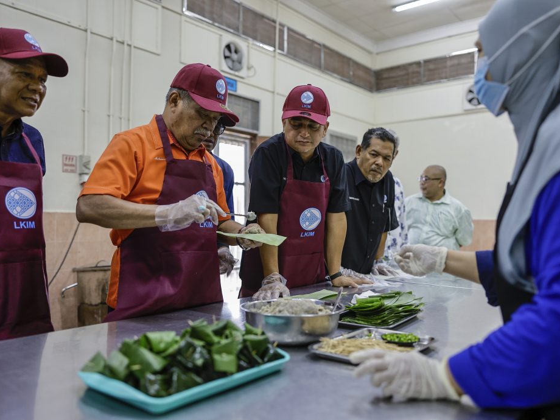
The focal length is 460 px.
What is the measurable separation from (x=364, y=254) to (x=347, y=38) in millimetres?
5535

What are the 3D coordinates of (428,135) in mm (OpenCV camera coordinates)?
(2546, -1280, 7829)

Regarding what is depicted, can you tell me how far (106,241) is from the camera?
4.51 m

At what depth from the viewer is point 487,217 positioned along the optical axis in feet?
23.5

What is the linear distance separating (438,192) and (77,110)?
3857mm

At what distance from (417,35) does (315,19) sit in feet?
6.48

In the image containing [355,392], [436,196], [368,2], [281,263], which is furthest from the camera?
[368,2]

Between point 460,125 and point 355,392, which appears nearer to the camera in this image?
point 355,392

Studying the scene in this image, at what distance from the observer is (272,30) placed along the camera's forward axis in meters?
6.31

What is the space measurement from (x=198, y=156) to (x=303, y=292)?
85 cm

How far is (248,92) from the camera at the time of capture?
5952mm

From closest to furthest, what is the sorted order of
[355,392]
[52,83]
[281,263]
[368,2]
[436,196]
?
[355,392] < [281,263] < [52,83] < [436,196] < [368,2]

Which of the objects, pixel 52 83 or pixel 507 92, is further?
pixel 52 83

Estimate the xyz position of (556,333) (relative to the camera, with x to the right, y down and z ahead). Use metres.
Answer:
(0.55, 0.25, 0.90)

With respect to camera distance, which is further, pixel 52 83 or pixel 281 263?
pixel 52 83

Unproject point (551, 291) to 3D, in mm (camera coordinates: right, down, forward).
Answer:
(547, 165, 910)

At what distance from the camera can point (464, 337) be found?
160 cm

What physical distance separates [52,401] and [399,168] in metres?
7.72

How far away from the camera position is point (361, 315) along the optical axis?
1.72 meters

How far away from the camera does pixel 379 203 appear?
127 inches

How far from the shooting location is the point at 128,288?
5.99 ft

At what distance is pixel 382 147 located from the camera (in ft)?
10.2

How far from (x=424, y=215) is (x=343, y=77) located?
338 centimetres
